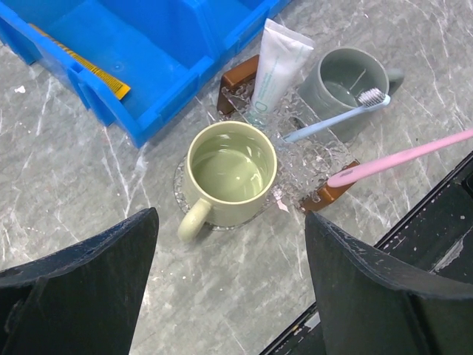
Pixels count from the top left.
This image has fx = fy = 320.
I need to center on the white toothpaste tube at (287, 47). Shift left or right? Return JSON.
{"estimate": "right"}
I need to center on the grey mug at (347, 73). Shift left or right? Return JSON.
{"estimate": "right"}
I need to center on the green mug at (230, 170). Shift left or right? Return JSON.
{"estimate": "left"}
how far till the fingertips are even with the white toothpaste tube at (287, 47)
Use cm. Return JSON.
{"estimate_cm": 20}
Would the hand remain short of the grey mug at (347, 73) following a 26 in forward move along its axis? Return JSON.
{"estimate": false}
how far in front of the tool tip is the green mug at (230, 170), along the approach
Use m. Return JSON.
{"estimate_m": 0.18}
